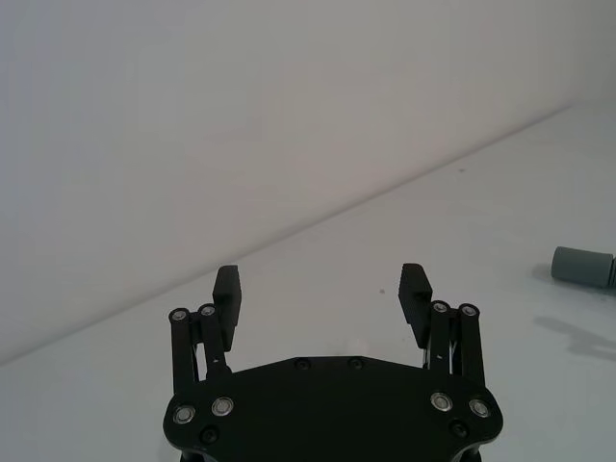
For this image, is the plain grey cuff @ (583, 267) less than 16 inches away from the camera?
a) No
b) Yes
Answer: b)
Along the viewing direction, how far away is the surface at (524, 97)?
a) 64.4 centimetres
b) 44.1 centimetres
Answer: a)
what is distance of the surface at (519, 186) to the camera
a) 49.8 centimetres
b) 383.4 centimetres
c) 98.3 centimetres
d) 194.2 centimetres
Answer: a)
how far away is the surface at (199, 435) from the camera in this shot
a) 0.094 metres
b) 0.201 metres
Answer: a)
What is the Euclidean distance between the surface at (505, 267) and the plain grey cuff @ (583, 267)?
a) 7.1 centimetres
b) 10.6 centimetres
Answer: a)
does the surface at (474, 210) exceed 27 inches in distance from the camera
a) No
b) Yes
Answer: a)
